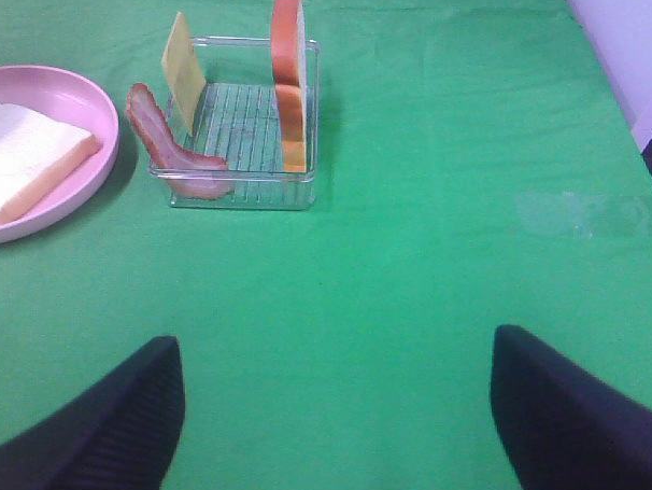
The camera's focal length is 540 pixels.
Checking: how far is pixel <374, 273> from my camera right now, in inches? Approx. 16.6 inches.
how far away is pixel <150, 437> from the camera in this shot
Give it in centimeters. Approx. 10.1 centimeters.
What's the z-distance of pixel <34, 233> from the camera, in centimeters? Approx. 43.6 centimeters.
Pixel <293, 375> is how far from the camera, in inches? Approx. 14.6 inches.
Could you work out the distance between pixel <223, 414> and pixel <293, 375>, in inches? Approx. 2.0 inches.
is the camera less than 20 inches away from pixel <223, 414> Yes.
